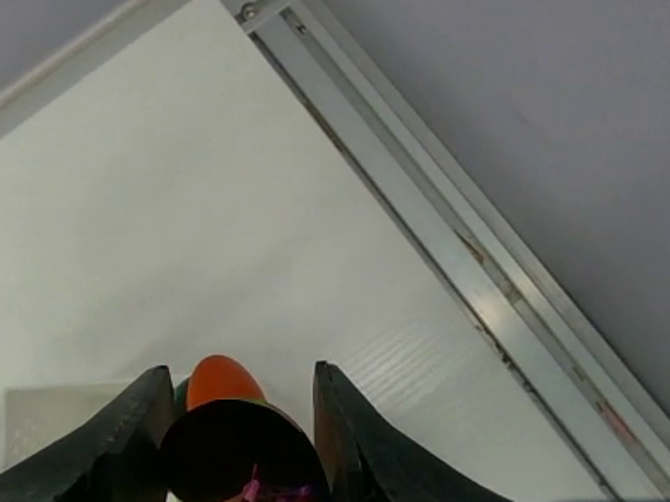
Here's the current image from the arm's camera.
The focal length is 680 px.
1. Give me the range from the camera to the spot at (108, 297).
Roughly 42.5 centimetres
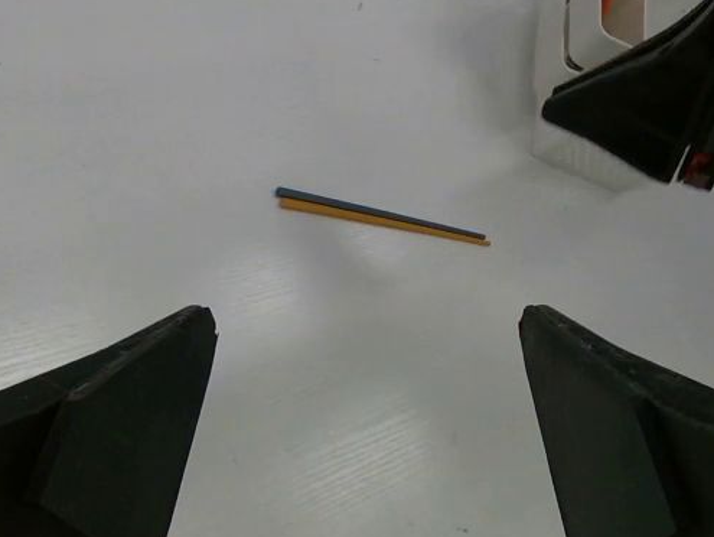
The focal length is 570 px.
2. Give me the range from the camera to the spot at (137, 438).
Roughly 11.0 centimetres
